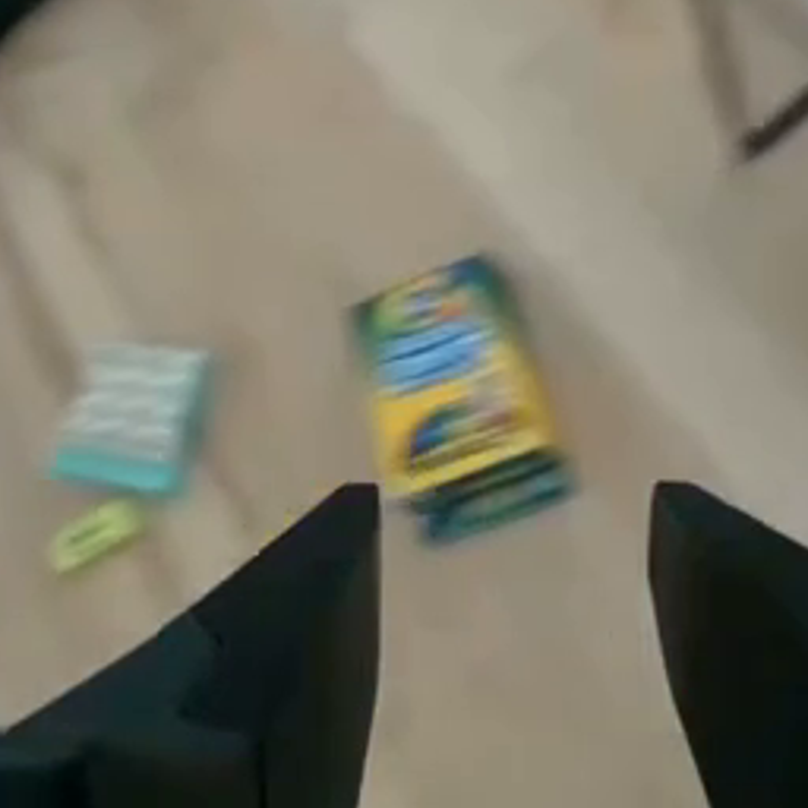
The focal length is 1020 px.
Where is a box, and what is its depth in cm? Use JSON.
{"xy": [468, 452], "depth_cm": 43.7}
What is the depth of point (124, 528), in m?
0.53
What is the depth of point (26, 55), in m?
0.69
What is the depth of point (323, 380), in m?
0.51
